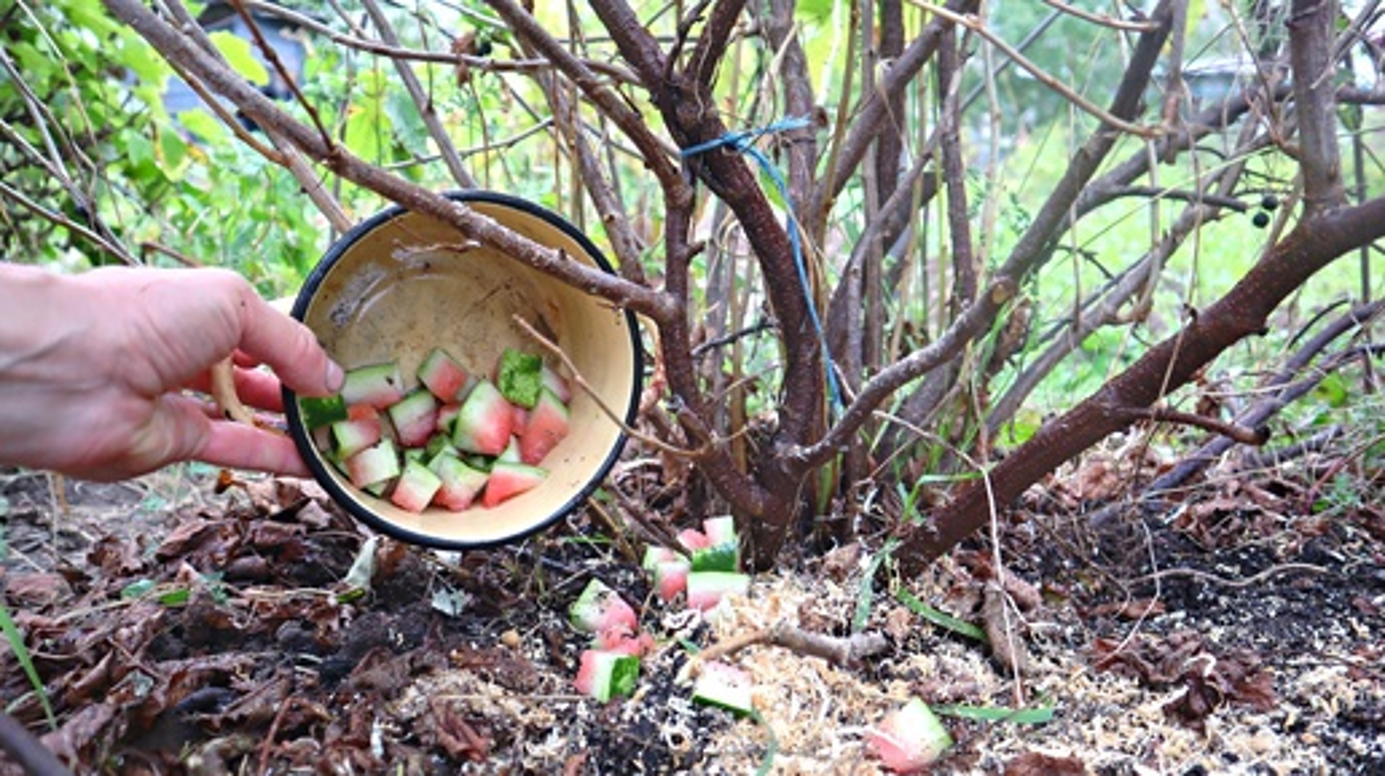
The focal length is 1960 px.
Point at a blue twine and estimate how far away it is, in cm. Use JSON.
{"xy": [793, 226], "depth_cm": 103.4}
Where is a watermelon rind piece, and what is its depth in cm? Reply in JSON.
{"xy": [908, 739], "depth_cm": 92.6}
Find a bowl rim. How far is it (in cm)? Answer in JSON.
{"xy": [312, 449], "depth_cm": 96.3}
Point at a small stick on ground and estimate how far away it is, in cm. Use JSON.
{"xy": [795, 645], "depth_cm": 89.4}
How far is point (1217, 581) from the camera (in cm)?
108.6
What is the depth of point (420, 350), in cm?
107.8
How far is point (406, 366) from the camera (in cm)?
107.4
